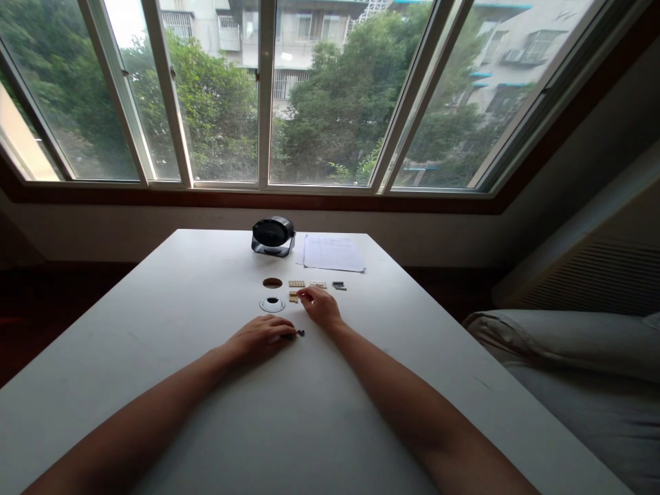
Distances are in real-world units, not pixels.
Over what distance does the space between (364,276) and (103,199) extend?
171.3 cm

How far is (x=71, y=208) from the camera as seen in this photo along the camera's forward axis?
1.05 meters

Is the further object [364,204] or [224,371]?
[364,204]

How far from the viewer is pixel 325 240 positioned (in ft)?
3.19

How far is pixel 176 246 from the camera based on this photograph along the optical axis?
724 millimetres

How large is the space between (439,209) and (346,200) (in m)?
0.74

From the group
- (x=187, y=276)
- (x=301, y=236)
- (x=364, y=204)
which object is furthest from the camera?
(x=364, y=204)

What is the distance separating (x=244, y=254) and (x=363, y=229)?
1.49 metres

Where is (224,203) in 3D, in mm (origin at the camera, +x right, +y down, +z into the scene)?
(-735, -420, 1381)

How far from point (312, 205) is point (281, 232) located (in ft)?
3.29

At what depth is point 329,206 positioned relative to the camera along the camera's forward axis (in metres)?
1.73

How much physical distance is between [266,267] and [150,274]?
1.220 feet

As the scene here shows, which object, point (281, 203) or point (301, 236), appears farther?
point (281, 203)

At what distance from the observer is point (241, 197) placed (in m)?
1.37

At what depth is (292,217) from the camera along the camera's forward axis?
5.741ft

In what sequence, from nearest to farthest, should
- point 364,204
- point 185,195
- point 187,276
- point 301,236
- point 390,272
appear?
point 187,276 → point 390,272 → point 301,236 → point 185,195 → point 364,204

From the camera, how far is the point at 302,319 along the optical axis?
1.730 feet

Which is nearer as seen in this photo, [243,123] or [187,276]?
[187,276]

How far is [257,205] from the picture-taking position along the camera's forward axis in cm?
148.1

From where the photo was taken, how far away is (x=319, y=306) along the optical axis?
1.643ft

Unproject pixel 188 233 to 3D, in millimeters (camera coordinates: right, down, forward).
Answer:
(-642, -87, 859)

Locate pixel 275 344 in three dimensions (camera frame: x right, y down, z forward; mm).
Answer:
(-111, 264, 429)

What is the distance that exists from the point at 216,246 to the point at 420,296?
72.5 cm
